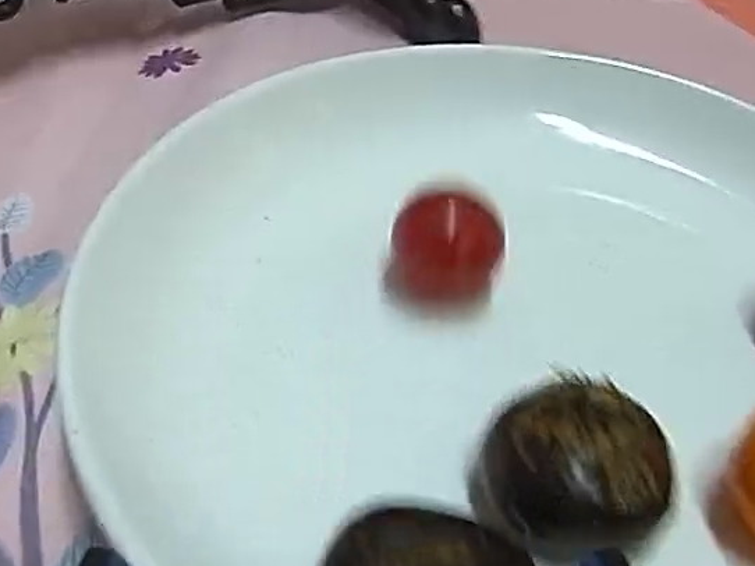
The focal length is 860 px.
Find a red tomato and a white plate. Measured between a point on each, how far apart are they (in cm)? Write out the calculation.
Red tomato: pixel (447, 247), depth: about 22.7 cm
White plate: pixel (211, 349), depth: about 21.3 cm
Difference across the image: about 6.7 cm
Depth difference = 22.7 - 21.3 = 1.4 cm
Distance = sqrt(difference across the image^2 + depth difference^2) = sqrt(6.7^2 + 1.4^2) = 6.8 cm
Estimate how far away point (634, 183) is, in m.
0.274
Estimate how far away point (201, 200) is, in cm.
23.5
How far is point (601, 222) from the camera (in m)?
0.264
